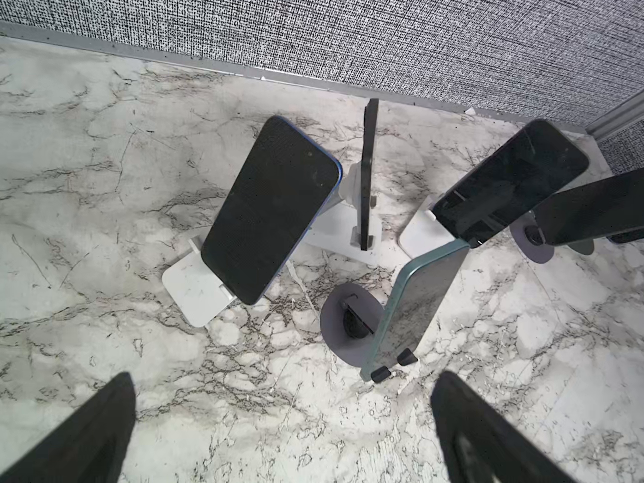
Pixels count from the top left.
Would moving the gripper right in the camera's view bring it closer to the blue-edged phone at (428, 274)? Yes
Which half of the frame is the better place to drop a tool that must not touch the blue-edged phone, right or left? Left
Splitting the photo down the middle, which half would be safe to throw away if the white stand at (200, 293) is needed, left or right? Right
